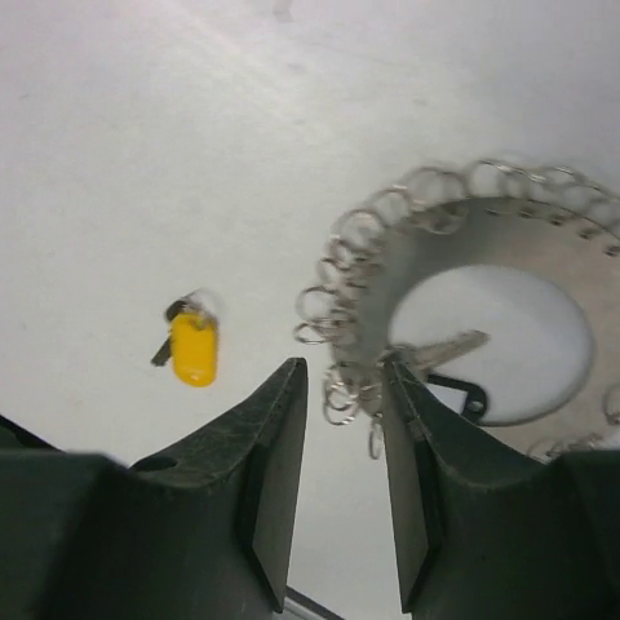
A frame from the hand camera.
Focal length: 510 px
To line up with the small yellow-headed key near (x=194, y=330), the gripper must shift left.
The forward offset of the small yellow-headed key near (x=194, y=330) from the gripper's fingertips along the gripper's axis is 0.068 metres.
